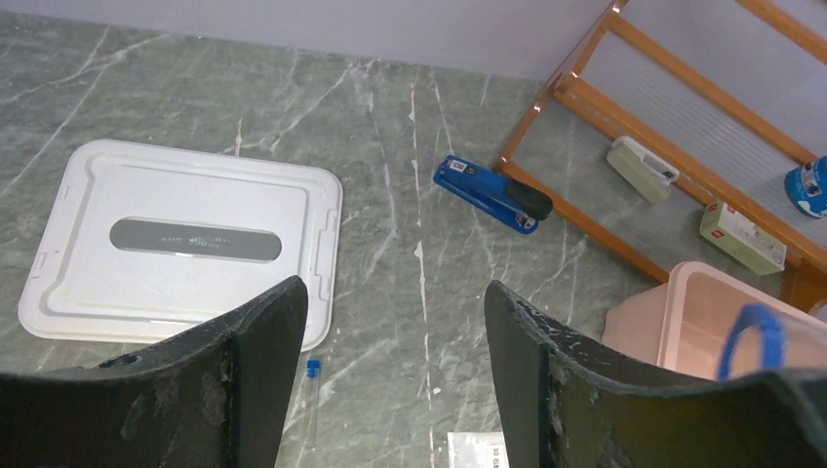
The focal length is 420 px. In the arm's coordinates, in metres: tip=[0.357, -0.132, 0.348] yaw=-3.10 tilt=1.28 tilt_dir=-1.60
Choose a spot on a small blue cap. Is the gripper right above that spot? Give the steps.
Small blue cap: at (314, 363)
Going straight down, the gripper lands at: (328, 364)
Gap right in the picture ~ -0.015 m
Gap up in the picture ~ 0.001 m
Picture right, in the arm's axes = (cos(yaw), sin(yaw)) = (cos(-3.10), sin(-3.10)) = (-0.999, -0.042)
Picture up, in the arm's axes = (-sin(yaw), cos(yaw)) = (0.042, -0.999)
Move = gap right * picture right + gap up * picture up = -0.015 * (-0.999, -0.042) + 0.001 * (0.042, -0.999) = (0.015, 0.000) m
Target = tip + move = (0.357, -0.132) + (0.015, 0.000) = (0.372, -0.132) m
Length of the move = sqrt(0.015**2 + 0.000**2) = 0.015 m
Lined up (within 0.02 m)? 0.015 < 0.02, so yes
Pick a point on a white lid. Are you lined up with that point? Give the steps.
White lid: at (219, 223)
Going straight down, the gripper lands at: (328, 364)
Gap right in the picture ~ -0.131 m
Gap up in the picture ~ 0.143 m
Picture right, in the arm's axes = (cos(yaw), sin(yaw)) = (cos(-3.10), sin(-3.10)) = (-0.999, -0.042)
Picture up, in the arm's axes = (-sin(yaw), cos(yaw)) = (0.042, -0.999)
Move = gap right * picture right + gap up * picture up = -0.131 * (-0.999, -0.042) + 0.143 * (0.042, -0.999) = (0.137, -0.137) m
Target = tip + move = (0.357, -0.132) + (0.137, -0.137) = (0.494, -0.269) m
Length of the move = sqrt(0.137**2 + (-0.137)**2) = 0.194 m
Lined up (within 0.02 m)? 0.194 >= 0.02, so no
